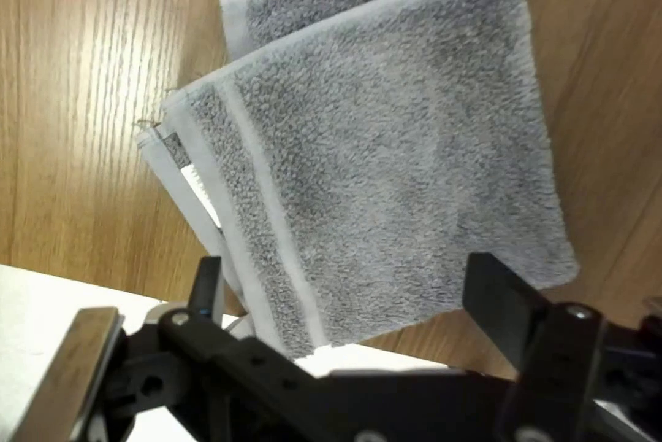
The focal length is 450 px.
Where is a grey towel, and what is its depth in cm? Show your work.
Location: (363, 135)
Edges: (217, 212), (543, 120)
Apparent span = √((543 − 217)² + (212 − 120)²) = 339 px
Real span ≈ 17.4 cm
Distance = focal length × real span / apparent span = 450 × 17.4 / 339 = 23.1 cm
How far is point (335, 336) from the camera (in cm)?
27.8
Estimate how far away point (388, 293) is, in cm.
26.7
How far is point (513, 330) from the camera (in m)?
0.13
